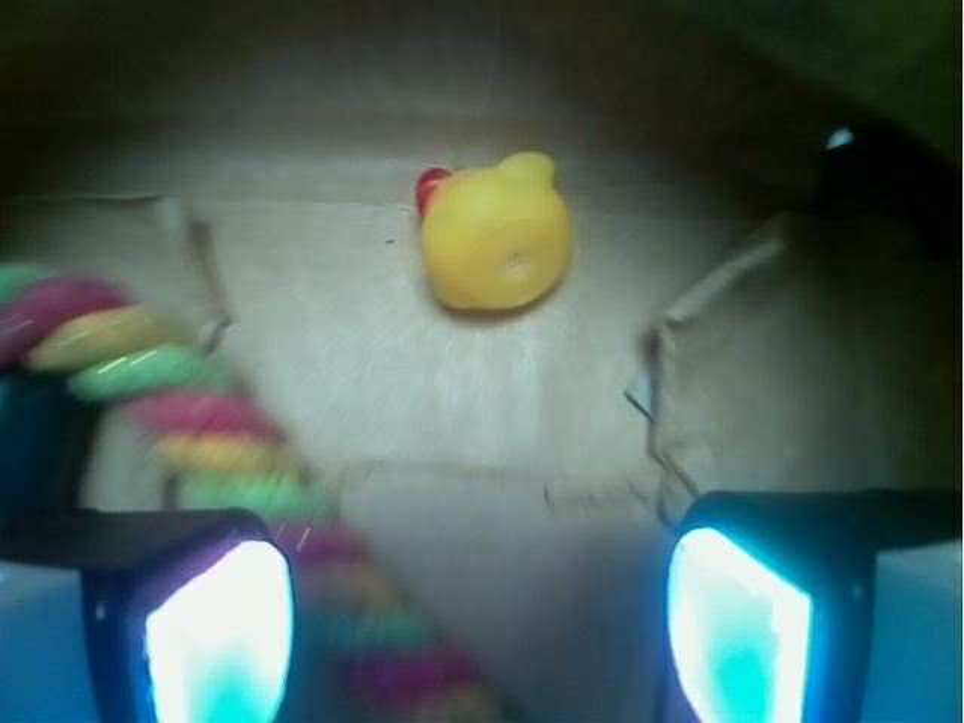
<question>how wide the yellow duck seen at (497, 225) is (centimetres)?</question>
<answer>roughly 3.0 centimetres</answer>
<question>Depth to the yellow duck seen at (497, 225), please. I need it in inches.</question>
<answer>roughly 3.7 inches</answer>
